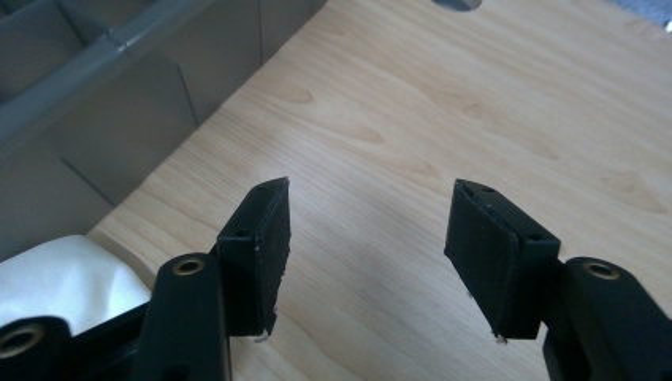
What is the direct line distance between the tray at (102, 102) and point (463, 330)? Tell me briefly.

Approximately 17.8 centimetres.

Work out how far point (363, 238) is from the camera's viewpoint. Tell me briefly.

About 17.6 centimetres.

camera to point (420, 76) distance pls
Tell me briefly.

Maybe 23.3 centimetres.

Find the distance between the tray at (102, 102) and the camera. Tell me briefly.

I'd estimate 12.3 centimetres.

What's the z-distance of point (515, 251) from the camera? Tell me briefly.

About 7.1 centimetres from the camera.

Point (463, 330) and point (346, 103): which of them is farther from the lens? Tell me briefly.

I think point (346, 103).

